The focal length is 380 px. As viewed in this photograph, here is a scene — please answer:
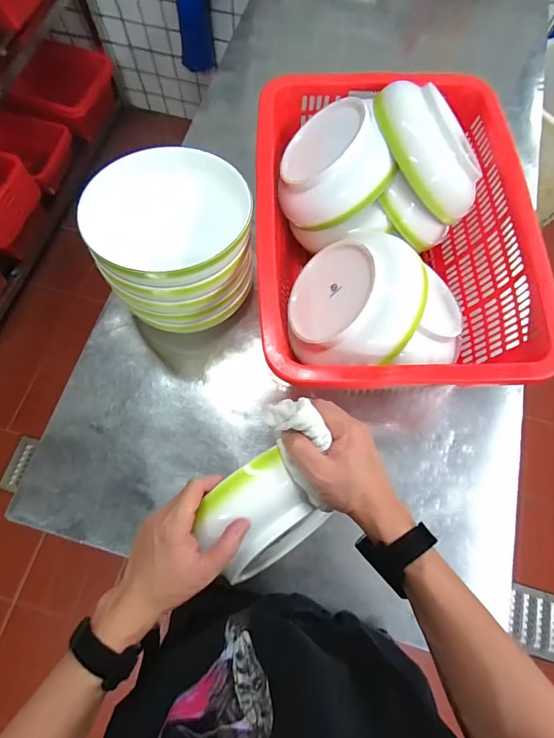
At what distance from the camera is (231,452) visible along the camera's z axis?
0.641 m

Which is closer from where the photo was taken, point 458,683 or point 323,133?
point 458,683

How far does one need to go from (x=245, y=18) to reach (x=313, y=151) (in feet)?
3.510

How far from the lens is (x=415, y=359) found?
0.557 m

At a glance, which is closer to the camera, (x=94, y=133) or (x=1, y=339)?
(x=1, y=339)

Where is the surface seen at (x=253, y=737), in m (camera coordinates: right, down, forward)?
(-0.018, 0.273, 0.278)

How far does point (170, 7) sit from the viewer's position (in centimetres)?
154.1

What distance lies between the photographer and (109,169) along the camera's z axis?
558 mm

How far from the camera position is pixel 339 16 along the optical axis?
47.76 inches

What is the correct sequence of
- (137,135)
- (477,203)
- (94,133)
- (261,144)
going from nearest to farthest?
(261,144), (477,203), (94,133), (137,135)

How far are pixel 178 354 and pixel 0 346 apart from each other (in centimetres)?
113.7

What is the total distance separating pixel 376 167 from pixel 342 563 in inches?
24.13

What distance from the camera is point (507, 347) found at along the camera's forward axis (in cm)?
57.7

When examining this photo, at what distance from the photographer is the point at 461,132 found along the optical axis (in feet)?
2.160

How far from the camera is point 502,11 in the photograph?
121.9 cm

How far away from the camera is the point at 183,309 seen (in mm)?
618

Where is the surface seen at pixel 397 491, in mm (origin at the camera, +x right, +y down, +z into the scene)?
(202, 205, 630)

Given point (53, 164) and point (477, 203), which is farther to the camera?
point (53, 164)

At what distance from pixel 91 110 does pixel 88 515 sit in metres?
1.779

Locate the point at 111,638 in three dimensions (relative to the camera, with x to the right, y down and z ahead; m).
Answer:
(-0.147, 0.239, 0.333)

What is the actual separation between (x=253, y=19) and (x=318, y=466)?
5.309 ft

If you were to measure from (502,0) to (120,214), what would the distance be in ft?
4.886

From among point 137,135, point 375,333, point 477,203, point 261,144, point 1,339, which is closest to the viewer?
point 375,333
